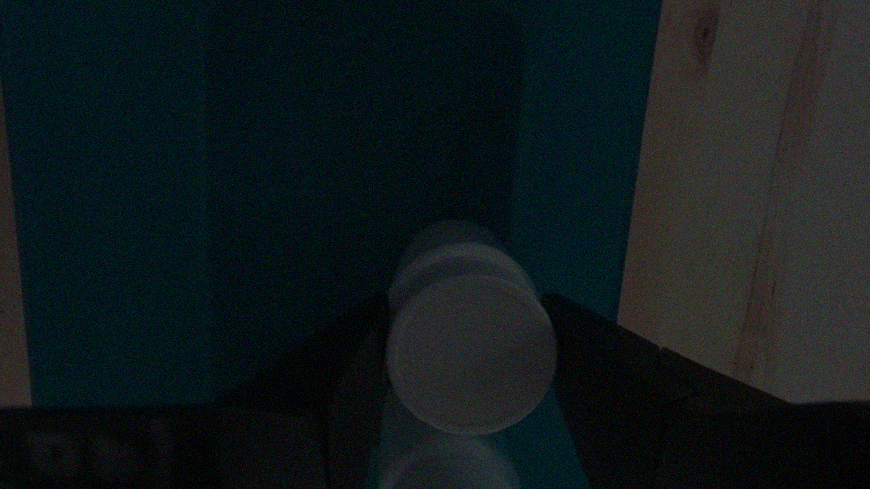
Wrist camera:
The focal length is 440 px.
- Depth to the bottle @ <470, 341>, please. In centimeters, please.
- 9.5 cm
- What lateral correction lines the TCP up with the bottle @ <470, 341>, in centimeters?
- 0.2 cm to the left
